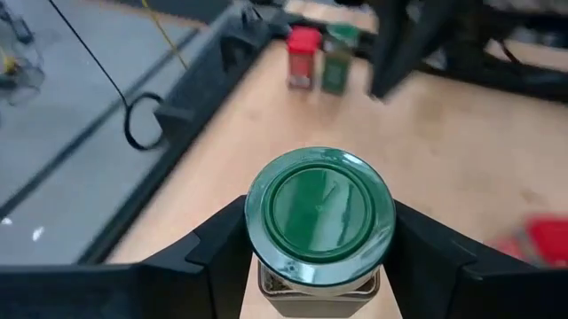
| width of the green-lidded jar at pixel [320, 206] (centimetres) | 4 |
